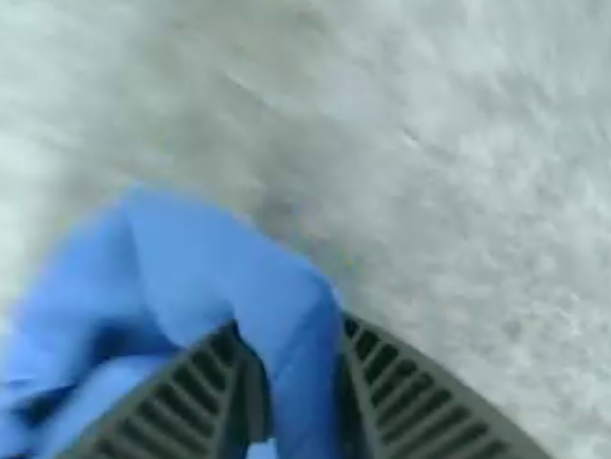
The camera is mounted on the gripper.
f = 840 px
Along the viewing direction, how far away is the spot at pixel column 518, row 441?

0.098 m.

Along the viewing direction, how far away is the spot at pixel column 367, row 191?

0.234 m.

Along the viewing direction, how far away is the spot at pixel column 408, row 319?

0.237 m.

